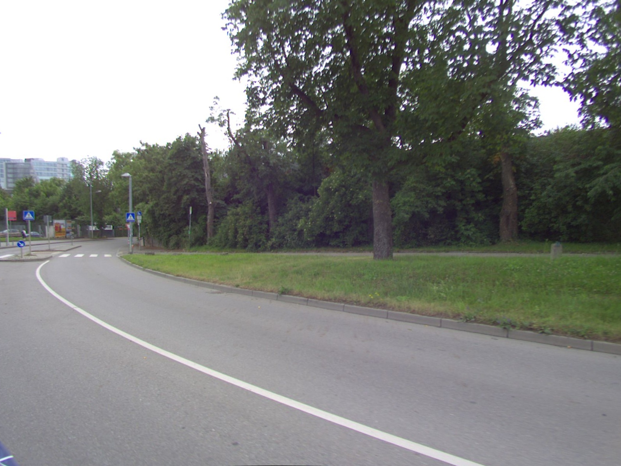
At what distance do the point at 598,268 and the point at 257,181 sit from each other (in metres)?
22.3

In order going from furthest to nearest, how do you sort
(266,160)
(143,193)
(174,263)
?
(143,193)
(266,160)
(174,263)

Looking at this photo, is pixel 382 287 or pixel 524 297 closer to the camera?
pixel 524 297

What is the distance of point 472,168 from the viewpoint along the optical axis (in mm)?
23186

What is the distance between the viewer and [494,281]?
8.04 m

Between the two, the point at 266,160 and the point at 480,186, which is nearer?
the point at 480,186

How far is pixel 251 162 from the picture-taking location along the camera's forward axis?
2530 cm

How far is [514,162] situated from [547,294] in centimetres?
1618

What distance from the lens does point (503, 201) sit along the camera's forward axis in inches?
928

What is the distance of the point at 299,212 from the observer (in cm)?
2523

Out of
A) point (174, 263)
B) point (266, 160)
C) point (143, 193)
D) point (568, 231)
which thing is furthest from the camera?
point (143, 193)

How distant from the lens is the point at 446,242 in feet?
69.9

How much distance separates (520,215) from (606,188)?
424 centimetres

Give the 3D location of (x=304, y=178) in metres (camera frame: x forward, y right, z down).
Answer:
(32.60, -0.60, -4.45)

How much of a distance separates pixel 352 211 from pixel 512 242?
8015mm

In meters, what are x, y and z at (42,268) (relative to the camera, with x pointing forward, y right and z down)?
(18.82, -13.74, 1.74)

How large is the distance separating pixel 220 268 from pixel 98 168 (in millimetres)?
61916

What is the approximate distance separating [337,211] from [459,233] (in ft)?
21.8

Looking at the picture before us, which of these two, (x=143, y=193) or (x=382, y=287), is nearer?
(x=382, y=287)

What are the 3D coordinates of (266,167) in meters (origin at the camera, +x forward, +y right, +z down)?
(24.40, -2.81, -4.01)

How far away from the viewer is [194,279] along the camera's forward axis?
41.8 ft

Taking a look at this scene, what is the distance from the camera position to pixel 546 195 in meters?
19.3

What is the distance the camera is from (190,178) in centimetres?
2953
